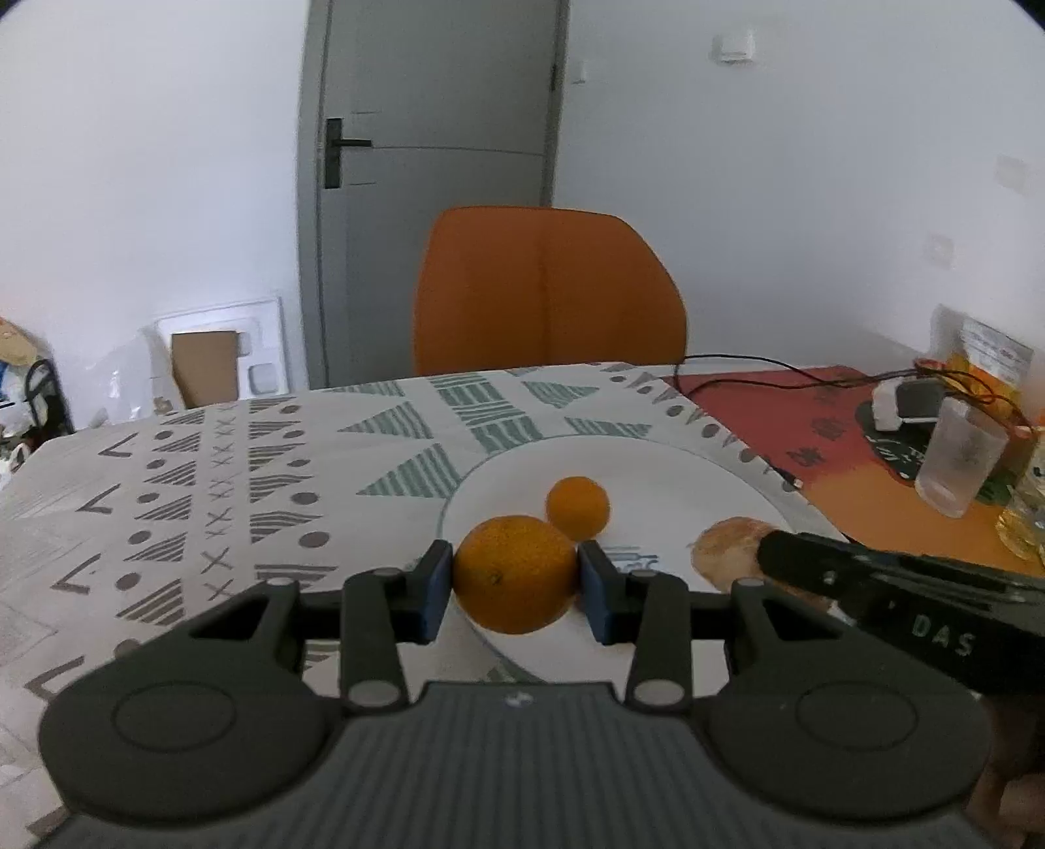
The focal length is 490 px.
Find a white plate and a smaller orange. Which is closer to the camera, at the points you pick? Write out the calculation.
White plate: at (660, 464), depth ~ 32.2 cm
Smaller orange: at (577, 508), depth ~ 27.8 cm
Depths: 27.8 < 32.2
Closer to the camera: smaller orange
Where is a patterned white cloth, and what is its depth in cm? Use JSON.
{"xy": [216, 484], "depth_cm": 30.6}
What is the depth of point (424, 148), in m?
1.37
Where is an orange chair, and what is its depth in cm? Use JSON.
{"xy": [546, 288], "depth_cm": 77.4}
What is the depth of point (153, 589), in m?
0.21
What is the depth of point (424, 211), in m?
1.48
